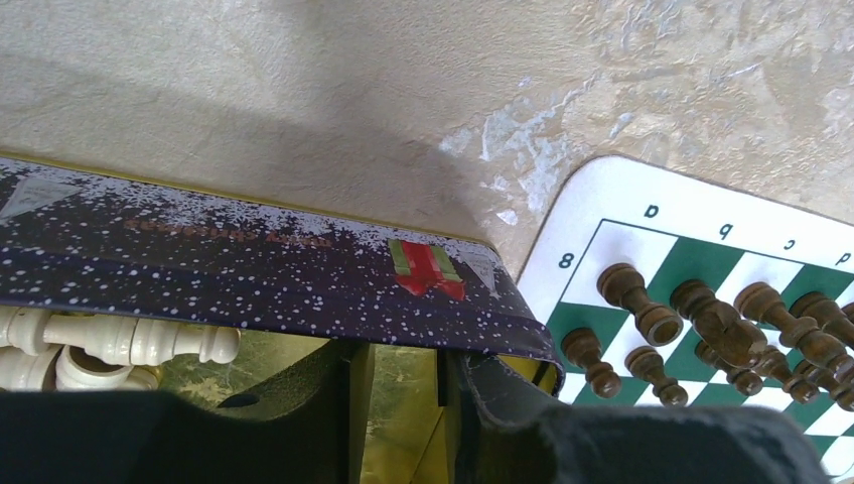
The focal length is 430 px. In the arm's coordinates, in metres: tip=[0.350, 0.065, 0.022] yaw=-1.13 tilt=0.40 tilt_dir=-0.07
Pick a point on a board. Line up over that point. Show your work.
Board: pixel (638, 216)
Spot straight below the gripper: (407, 305)
Offset right in the picture ~ 0.085 m
Offset up in the picture ~ 0.028 m
Picture right, in the arm's axes = (cos(yaw), sin(yaw)) = (cos(-1.13), sin(-1.13)) = (0.427, -0.904)
Picture up, in the arm's axes = (-sin(yaw), cos(yaw)) = (0.904, 0.427)
Move = offset right * picture right + offset up * picture up = 0.085 * (0.427, -0.904) + 0.028 * (0.904, 0.427) = (0.062, -0.065) m
New position = tip + move = (0.350, 0.065) + (0.062, -0.065) = (0.412, 0.000) m
Length of the move = sqrt(0.062**2 + (-0.065)**2) = 0.090 m
Lined up to begin with (within 0.02 m)? 0.090 >= 0.02, so no
